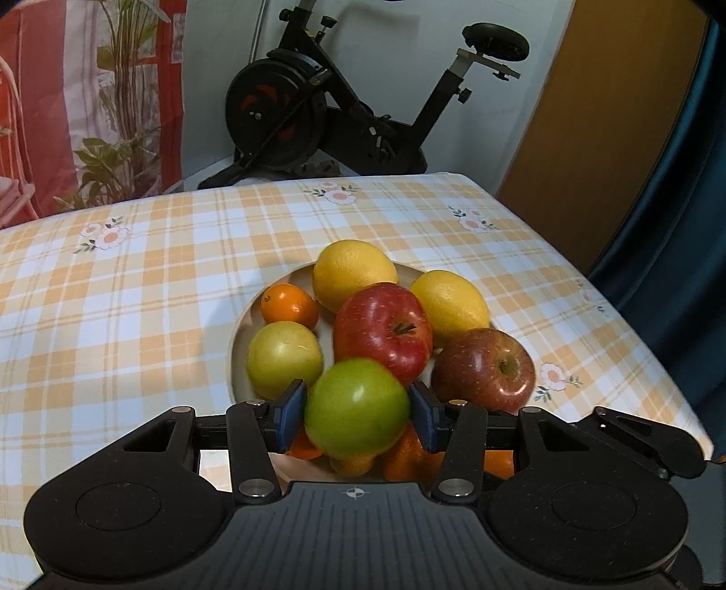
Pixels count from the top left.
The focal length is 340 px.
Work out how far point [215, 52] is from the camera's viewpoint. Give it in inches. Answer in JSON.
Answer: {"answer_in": 39}
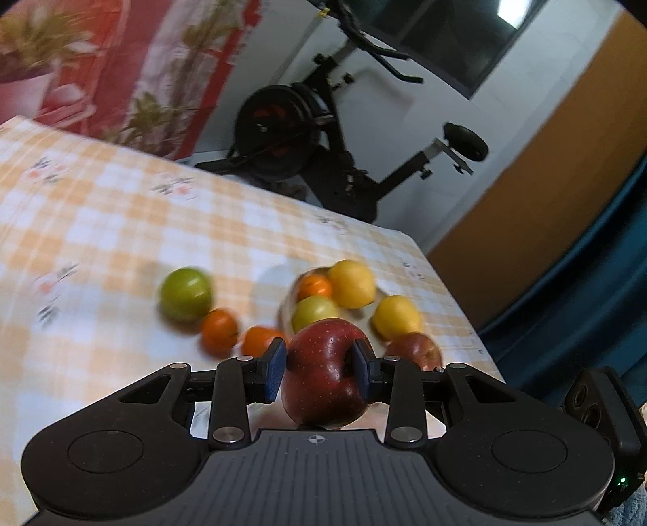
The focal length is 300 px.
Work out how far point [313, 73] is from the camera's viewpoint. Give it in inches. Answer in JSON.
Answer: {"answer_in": 44}
